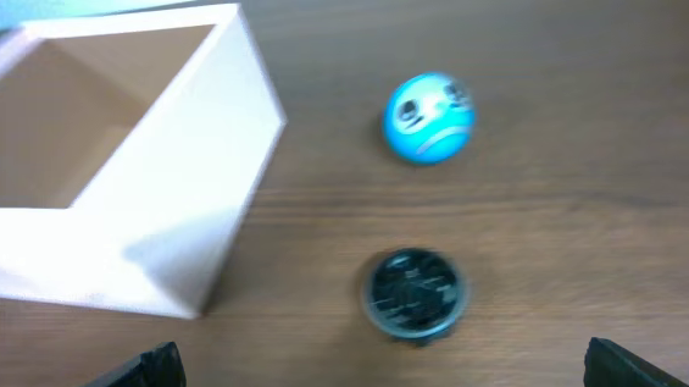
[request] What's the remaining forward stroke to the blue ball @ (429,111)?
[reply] 18.5 centimeters
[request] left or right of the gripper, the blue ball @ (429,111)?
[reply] Right
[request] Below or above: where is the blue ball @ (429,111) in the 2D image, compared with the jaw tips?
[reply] Above
